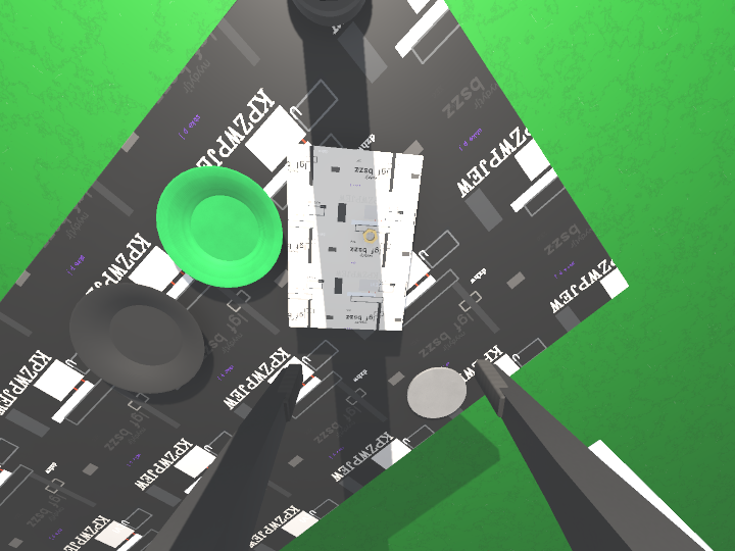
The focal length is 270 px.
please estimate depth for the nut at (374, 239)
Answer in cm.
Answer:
about 33 cm
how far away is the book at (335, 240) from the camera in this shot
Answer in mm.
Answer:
about 333 mm
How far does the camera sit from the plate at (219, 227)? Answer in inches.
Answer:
about 14 in
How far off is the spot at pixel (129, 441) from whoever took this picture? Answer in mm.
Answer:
about 441 mm
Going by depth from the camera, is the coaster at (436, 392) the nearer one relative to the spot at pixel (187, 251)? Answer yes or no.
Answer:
no
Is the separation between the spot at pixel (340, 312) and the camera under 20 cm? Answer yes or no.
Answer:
no
